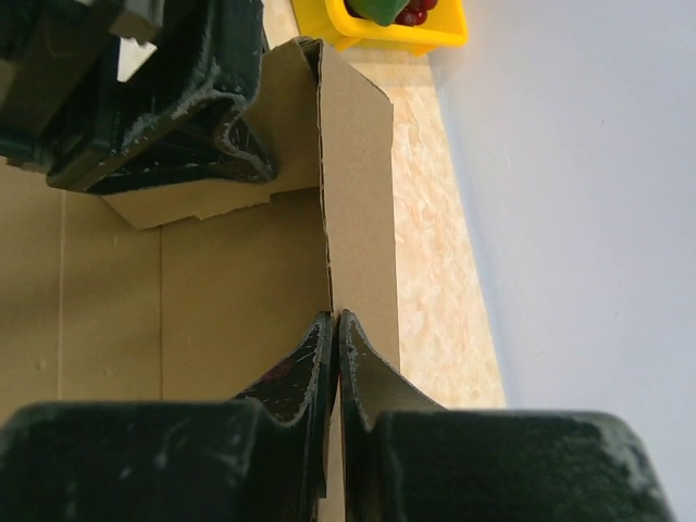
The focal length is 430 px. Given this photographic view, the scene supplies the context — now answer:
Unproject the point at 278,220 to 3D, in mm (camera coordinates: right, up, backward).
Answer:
(-36, 23, -226)

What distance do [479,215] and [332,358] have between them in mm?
549

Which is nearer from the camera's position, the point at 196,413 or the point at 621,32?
the point at 196,413

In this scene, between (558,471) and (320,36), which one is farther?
(320,36)

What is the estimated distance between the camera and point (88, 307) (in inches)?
10.07

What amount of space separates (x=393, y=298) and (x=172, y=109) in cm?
12.1

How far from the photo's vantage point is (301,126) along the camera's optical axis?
0.175 meters

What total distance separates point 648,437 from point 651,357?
0.118 m

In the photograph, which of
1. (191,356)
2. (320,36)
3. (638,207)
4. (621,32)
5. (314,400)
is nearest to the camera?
(314,400)

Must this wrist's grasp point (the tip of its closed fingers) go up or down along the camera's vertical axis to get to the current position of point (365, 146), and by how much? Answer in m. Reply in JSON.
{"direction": "up", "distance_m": 0.067}

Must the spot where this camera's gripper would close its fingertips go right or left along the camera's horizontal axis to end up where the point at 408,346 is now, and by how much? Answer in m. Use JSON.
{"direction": "right", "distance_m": 0.073}

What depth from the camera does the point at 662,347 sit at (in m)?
0.513

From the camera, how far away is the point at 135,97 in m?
0.106

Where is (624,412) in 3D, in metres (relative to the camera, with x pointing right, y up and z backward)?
(0.372, -0.199, -0.566)

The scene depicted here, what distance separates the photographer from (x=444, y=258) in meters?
0.558

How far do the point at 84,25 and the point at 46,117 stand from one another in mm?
46

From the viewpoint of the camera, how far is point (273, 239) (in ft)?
0.750

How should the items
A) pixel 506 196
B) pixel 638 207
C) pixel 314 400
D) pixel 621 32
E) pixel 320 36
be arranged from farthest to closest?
pixel 506 196
pixel 638 207
pixel 621 32
pixel 320 36
pixel 314 400

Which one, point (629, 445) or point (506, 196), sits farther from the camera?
point (506, 196)

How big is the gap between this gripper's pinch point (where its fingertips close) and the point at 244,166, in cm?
7.4

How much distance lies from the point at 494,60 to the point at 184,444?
61.0 cm

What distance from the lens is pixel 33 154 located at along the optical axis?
0.414 ft

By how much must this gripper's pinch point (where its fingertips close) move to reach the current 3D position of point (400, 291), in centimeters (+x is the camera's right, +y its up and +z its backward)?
(6.3, -1.1, -33.4)

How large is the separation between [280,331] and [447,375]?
1.228 feet

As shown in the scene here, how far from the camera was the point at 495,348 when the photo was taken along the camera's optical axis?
643 mm

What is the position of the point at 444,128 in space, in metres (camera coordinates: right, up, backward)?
(0.133, 0.187, -0.587)

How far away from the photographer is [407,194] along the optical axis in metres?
0.510
